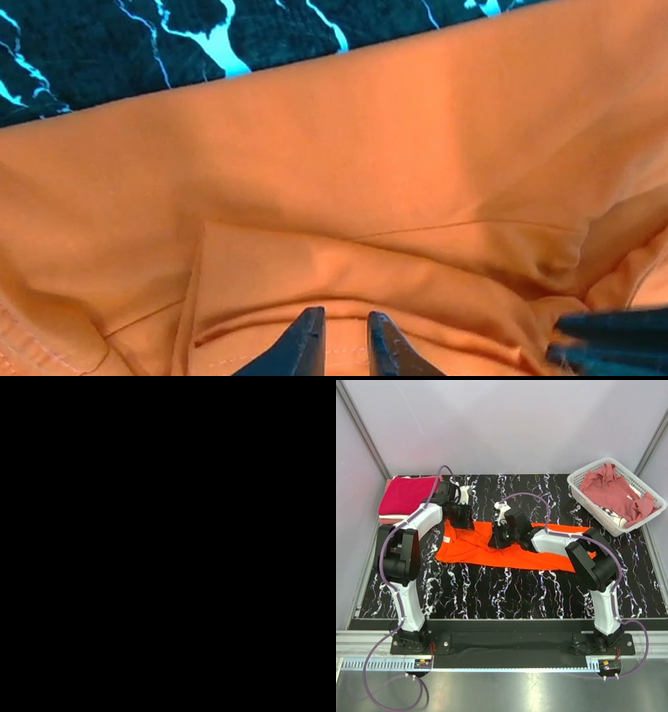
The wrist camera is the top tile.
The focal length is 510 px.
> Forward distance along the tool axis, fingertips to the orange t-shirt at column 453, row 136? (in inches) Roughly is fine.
3 inches.
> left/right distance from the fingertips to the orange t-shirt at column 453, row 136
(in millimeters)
Right 41 millimeters.
